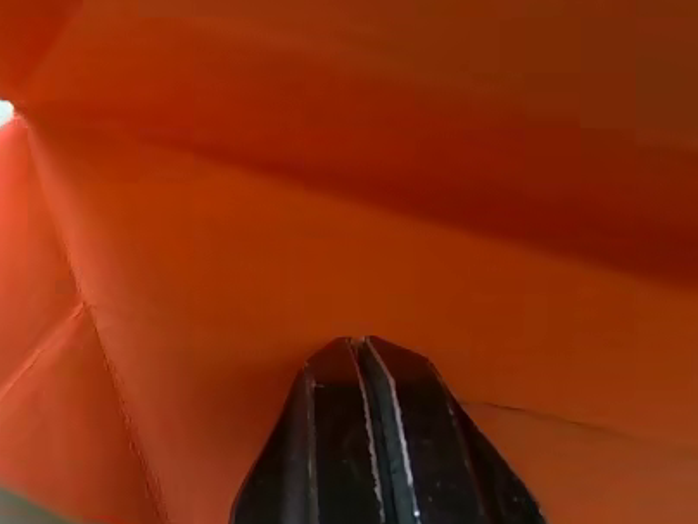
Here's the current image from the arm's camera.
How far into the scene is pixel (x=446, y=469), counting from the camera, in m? 0.064 m
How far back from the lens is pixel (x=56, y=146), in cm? 11.4 cm
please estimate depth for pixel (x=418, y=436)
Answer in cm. 6.7 cm
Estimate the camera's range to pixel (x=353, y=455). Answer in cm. 6.4 cm
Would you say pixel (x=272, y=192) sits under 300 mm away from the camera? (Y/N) Y
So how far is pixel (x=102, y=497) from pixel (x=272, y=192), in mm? 54 mm
